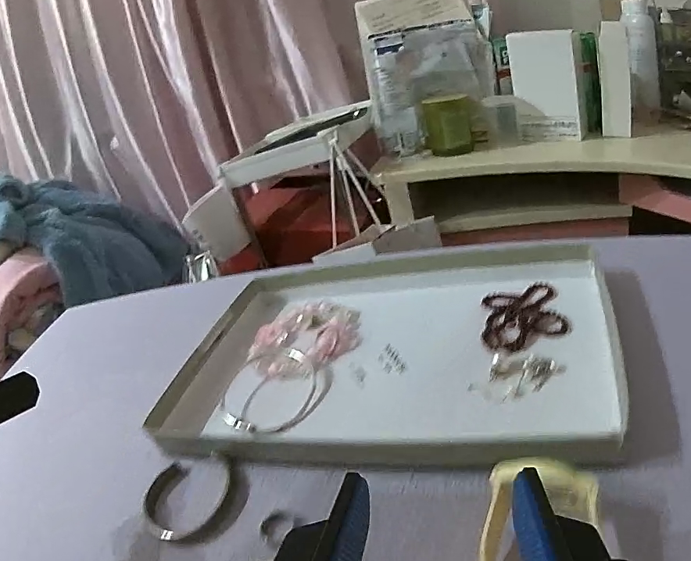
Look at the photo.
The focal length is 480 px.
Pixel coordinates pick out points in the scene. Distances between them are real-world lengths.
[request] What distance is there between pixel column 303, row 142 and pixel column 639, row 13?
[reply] 67.4cm
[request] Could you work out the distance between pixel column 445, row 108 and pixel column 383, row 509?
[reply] 64.4cm
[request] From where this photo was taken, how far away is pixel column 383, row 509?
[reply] 22.2cm
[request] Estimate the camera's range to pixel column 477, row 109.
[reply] 74.5cm
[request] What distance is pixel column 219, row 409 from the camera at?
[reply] 33.8cm
